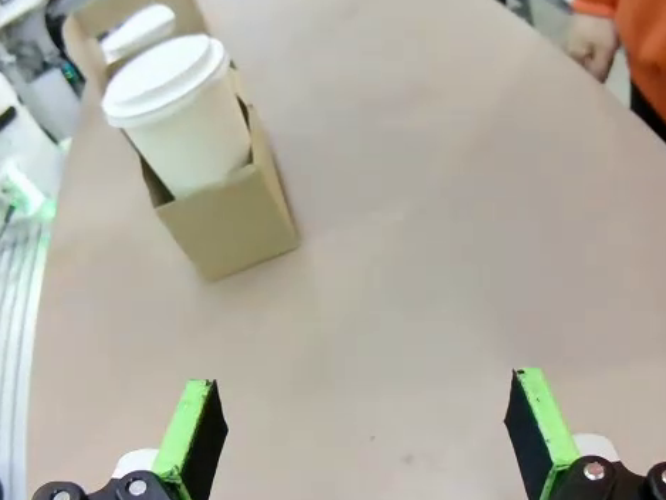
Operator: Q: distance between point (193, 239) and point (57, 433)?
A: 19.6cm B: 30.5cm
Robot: A
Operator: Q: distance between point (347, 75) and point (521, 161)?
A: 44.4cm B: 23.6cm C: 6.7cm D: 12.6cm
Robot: B
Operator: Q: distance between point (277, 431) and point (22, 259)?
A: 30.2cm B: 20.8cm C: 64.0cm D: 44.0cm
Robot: C
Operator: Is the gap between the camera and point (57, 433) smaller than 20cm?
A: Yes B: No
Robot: B
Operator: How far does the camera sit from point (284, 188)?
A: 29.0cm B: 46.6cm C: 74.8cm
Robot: B
